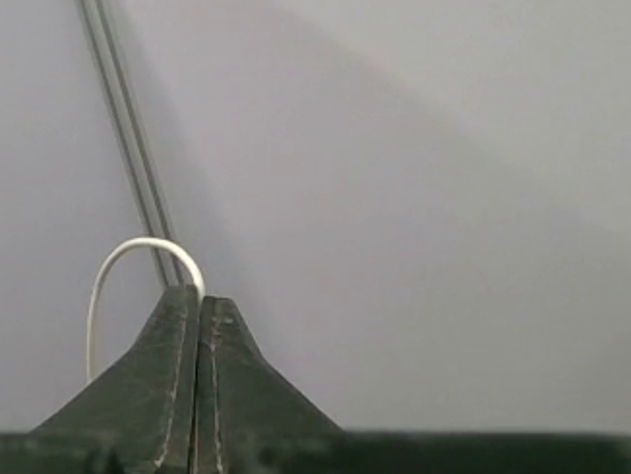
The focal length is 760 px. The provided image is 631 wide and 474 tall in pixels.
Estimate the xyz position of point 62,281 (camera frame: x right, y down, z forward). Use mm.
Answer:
(-317, 56, 921)

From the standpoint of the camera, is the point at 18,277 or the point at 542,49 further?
the point at 18,277

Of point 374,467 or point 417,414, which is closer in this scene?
point 374,467

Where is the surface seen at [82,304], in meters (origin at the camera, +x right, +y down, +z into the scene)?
(-0.299, 0.087, 0.945)

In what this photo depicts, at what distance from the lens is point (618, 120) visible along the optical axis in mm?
634

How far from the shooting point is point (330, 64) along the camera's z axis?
30.67 inches

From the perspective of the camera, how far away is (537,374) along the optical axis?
30.40 inches

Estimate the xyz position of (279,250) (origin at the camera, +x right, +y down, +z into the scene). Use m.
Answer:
(-0.046, 0.016, 0.925)

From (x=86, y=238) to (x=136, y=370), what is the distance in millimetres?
890

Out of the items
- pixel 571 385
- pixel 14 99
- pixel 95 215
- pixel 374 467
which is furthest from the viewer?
pixel 95 215

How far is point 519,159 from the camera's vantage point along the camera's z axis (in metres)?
0.696

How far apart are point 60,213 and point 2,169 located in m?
0.094

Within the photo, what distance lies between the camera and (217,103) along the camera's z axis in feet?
2.939

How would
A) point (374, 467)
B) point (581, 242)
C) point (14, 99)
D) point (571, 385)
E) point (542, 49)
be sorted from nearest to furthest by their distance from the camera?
point (374, 467) → point (542, 49) → point (581, 242) → point (571, 385) → point (14, 99)

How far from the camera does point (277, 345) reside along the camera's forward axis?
996 millimetres

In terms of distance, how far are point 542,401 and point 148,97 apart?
0.589 metres

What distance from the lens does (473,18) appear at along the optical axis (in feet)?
2.207

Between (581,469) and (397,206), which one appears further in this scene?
(397,206)

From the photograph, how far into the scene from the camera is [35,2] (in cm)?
89.2

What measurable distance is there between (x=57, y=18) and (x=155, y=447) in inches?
37.10

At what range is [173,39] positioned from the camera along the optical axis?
90.3cm

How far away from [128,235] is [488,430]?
50.5cm

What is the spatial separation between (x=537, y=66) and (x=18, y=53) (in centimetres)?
58.8
